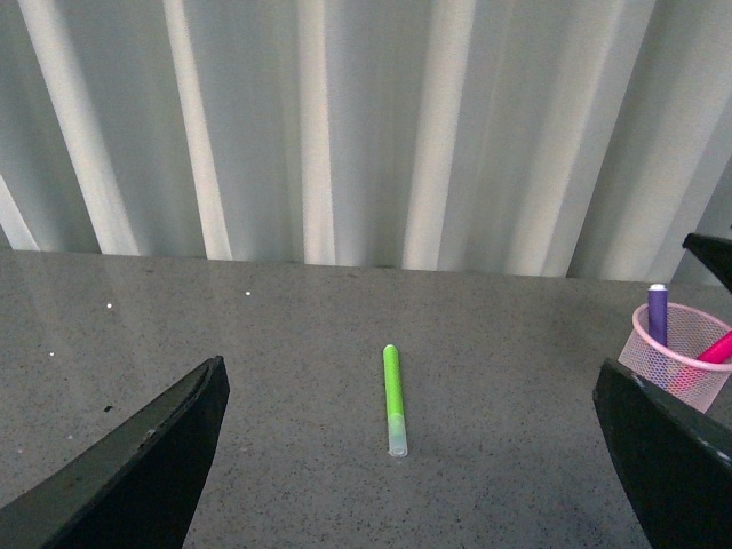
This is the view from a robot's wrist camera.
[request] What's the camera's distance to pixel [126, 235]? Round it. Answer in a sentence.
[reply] Looking through the camera, pixel [126, 235] is about 0.66 m away.
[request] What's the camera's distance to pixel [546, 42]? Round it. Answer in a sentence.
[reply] Looking through the camera, pixel [546, 42] is about 0.53 m away.
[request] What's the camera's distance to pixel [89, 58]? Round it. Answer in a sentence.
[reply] Looking through the camera, pixel [89, 58] is about 0.53 m away.
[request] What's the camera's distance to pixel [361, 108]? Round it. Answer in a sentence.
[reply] Looking through the camera, pixel [361, 108] is about 0.56 m away.
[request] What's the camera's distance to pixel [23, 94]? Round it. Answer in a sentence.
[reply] Looking through the camera, pixel [23, 94] is about 0.58 m away.
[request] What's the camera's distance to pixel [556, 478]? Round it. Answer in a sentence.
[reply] Looking through the camera, pixel [556, 478] is about 0.38 m away.
